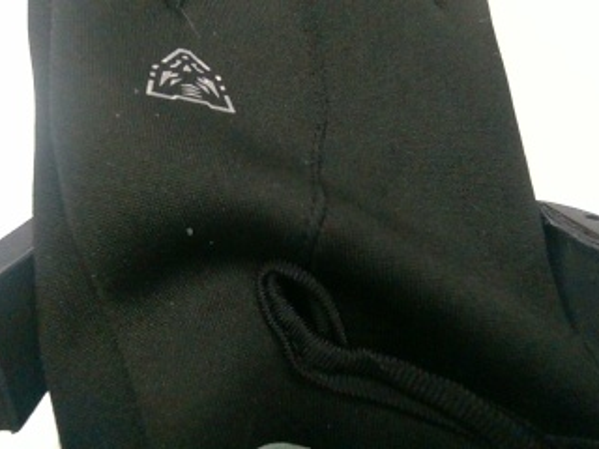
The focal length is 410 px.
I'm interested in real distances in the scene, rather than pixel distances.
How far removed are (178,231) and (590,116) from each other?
0.348 feet

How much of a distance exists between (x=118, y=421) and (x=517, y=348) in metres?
0.067

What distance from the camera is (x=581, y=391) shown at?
70mm

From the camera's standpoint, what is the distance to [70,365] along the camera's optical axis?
6.6cm

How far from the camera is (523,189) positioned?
83mm

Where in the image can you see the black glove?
(294,208)

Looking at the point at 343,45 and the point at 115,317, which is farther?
the point at 343,45

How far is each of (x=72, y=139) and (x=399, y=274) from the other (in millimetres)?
63

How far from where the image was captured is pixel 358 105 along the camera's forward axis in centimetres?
8.4

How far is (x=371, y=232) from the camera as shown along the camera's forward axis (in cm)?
7.5

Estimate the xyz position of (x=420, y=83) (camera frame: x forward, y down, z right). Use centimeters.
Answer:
(8.6, -3.0, 2.5)

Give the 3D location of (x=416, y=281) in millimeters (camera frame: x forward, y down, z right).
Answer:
(73, 10, 21)

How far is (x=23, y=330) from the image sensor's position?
0.069 metres

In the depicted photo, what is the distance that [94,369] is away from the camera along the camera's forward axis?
6.5 centimetres

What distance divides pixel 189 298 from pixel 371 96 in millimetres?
54

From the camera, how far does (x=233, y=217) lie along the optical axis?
0.072m
